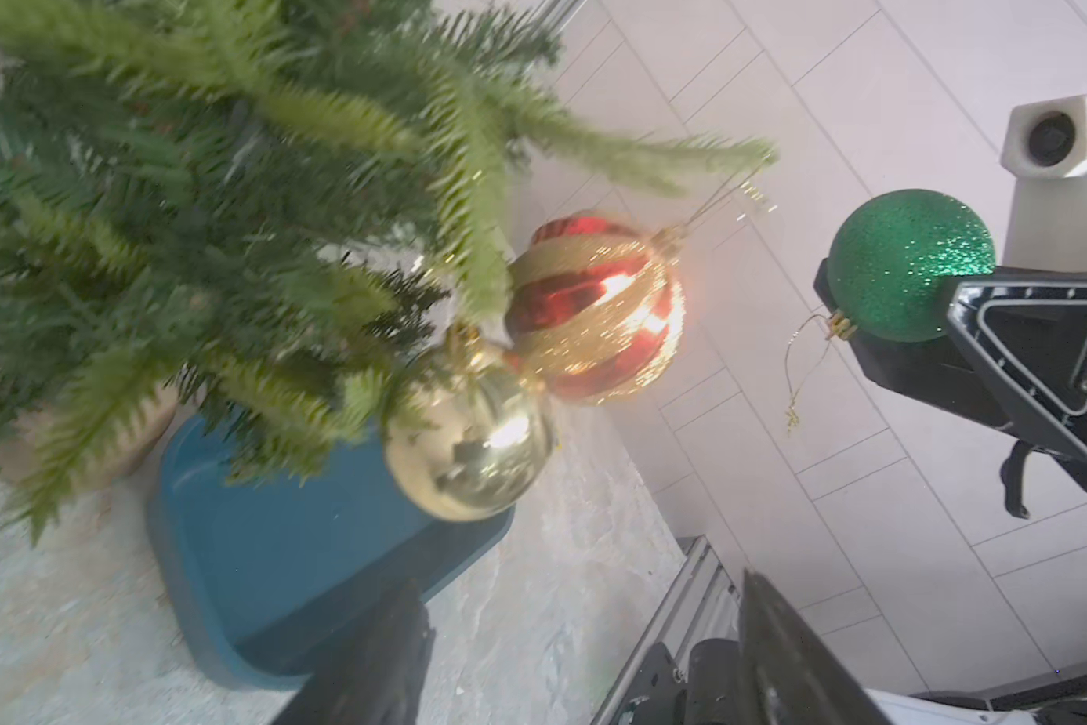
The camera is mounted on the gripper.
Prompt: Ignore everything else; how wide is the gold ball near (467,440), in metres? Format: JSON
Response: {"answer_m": 0.051}

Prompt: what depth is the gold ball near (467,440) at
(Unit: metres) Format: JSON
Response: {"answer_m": 0.159}

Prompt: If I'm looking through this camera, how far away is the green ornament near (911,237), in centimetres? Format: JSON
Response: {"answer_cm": 19.2}

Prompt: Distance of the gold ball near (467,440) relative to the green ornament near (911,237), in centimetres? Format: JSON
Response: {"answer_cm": 16.9}

